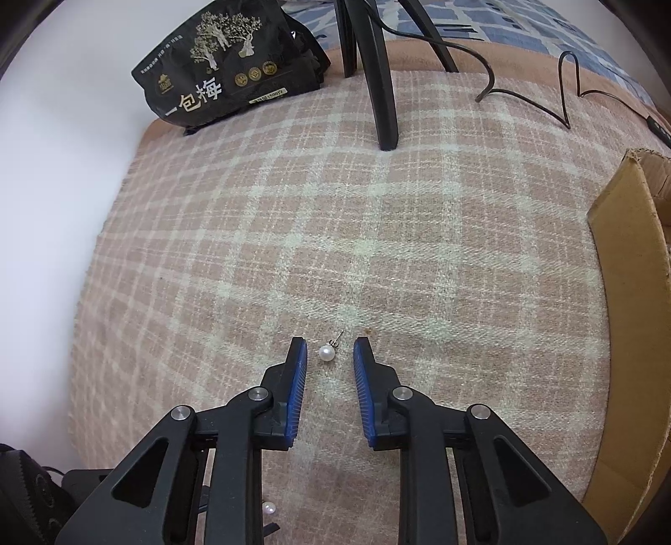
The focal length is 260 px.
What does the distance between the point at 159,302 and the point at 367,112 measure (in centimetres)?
24.4

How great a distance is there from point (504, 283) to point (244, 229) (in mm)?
172

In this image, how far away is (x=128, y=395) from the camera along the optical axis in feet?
0.598

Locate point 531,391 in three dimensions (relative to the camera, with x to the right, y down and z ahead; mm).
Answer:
(98, 55, 88)

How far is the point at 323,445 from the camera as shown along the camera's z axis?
0.380ft

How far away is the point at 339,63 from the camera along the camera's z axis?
9.00 inches

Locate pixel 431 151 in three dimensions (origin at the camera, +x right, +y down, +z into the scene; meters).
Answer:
(0.068, -0.085, 0.148)

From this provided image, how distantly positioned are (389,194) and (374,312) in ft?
0.236

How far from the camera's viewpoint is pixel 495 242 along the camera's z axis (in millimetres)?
117

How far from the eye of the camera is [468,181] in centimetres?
13.2

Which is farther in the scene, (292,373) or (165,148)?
(165,148)

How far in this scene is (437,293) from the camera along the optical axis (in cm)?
12.1

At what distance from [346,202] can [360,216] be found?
15 mm

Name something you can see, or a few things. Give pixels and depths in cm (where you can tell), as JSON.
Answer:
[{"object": "black snack bag", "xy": [235, 67], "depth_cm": 19.3}, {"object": "checked pink blanket", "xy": [378, 235], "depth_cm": 14.3}, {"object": "tripod leg", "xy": [382, 88], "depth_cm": 13.8}, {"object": "cardboard box", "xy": [629, 268]}]

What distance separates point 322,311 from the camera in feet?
0.459

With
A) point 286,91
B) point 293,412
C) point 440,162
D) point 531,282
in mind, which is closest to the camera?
point 293,412

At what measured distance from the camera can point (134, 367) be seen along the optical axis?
18.8cm

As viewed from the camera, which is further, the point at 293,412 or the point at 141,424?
the point at 141,424
